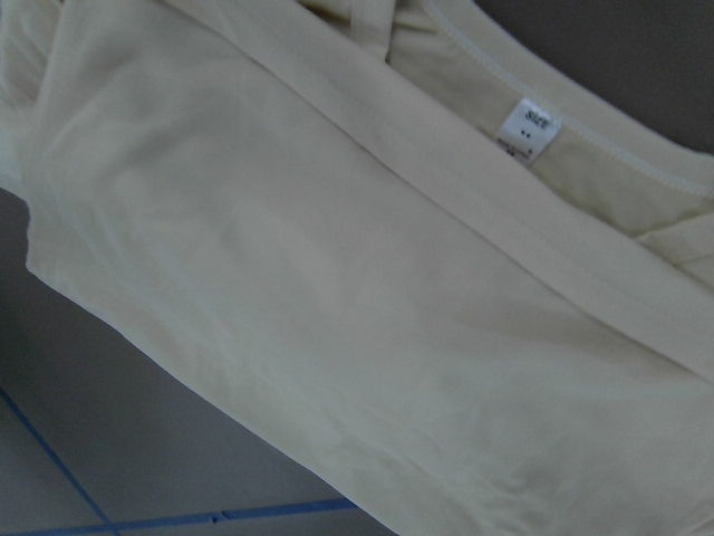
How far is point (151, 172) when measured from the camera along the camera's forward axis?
0.289 meters

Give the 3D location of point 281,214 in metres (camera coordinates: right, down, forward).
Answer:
(-0.041, -0.027, 0.275)

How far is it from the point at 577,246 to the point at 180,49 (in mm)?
210

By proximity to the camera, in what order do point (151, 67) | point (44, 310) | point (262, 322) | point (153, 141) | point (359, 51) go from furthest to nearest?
point (44, 310), point (262, 322), point (153, 141), point (151, 67), point (359, 51)

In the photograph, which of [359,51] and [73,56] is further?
[73,56]

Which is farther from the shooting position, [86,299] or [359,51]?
[86,299]

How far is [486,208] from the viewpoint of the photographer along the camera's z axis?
0.783 ft

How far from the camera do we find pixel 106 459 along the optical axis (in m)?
0.447

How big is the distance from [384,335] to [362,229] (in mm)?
60

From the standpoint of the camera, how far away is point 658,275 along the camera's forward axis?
230 mm

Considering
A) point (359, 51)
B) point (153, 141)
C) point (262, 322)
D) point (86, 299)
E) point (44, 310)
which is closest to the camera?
point (359, 51)

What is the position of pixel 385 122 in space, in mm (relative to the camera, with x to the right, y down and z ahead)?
(12, -66, 238)

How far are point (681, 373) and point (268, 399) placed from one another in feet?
0.793

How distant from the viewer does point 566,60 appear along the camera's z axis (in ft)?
0.687

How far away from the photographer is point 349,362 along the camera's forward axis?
296mm

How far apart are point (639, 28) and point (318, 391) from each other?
0.835 ft

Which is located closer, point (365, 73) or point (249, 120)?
point (365, 73)

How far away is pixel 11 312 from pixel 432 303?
33.4 centimetres

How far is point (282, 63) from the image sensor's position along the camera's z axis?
0.241 m

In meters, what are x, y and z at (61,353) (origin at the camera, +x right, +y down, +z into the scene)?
(-0.231, 0.068, 0.401)

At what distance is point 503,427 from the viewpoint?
0.285 m

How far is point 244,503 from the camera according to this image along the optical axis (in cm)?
41.2

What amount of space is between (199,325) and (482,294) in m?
0.184
